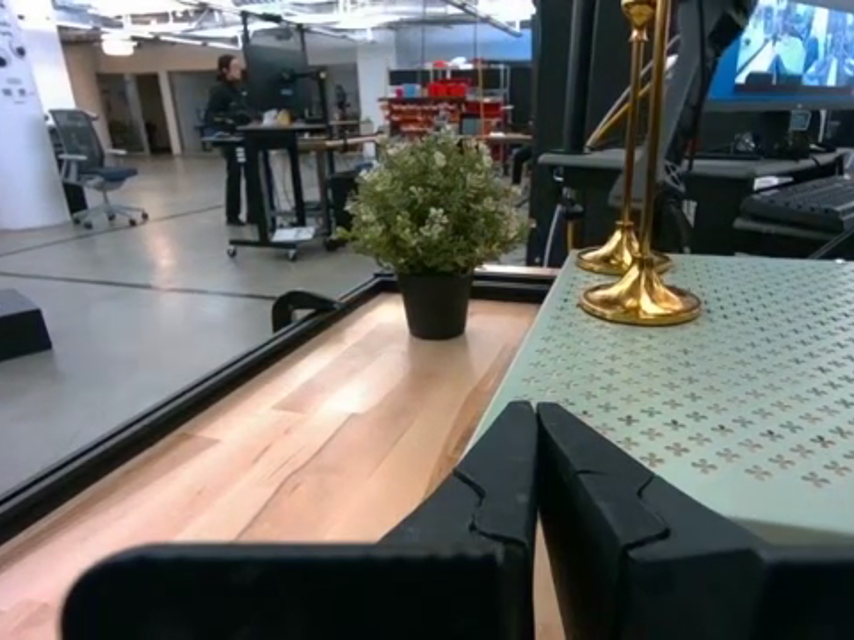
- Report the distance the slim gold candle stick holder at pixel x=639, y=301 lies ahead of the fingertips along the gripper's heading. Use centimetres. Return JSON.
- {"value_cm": 19.6}
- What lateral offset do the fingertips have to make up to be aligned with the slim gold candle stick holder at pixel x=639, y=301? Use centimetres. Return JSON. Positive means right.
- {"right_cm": 7.2}
